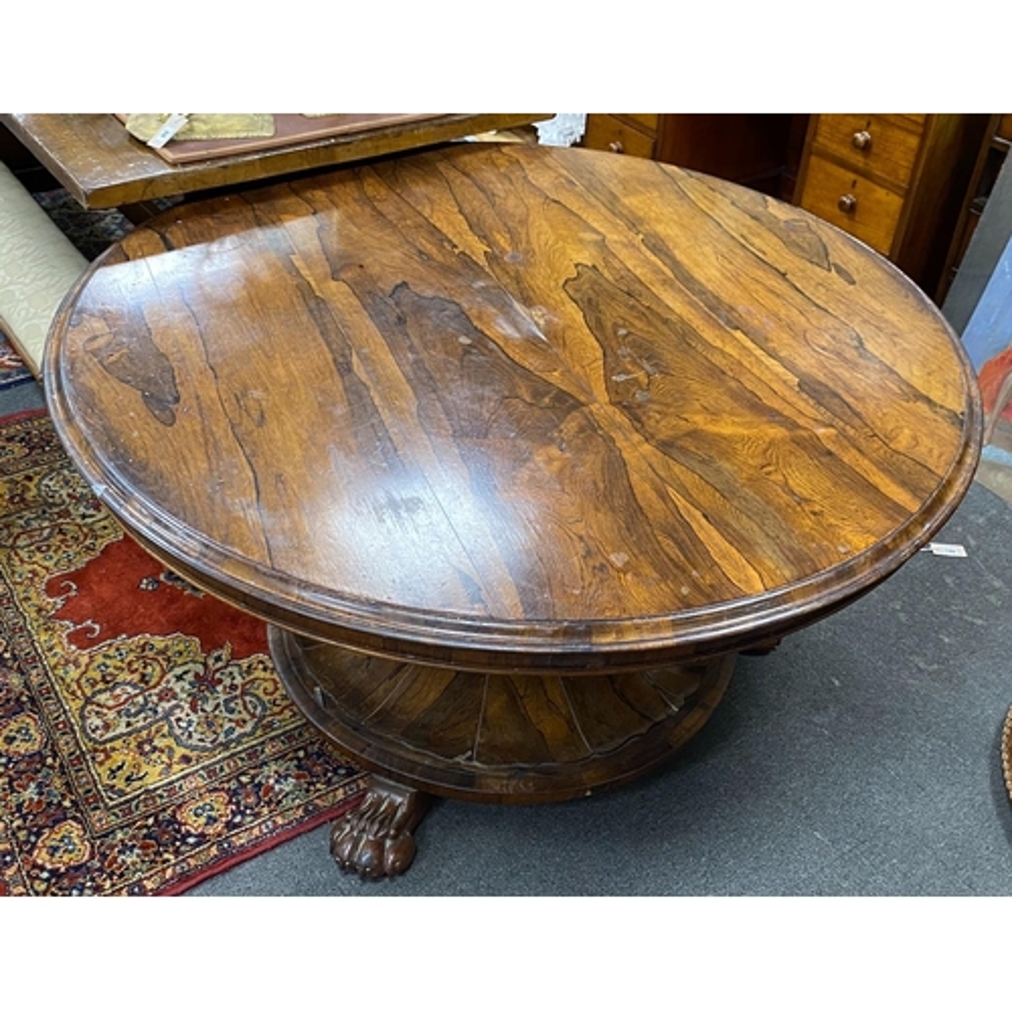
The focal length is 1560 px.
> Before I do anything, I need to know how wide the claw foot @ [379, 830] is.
approx. 0.4 ft
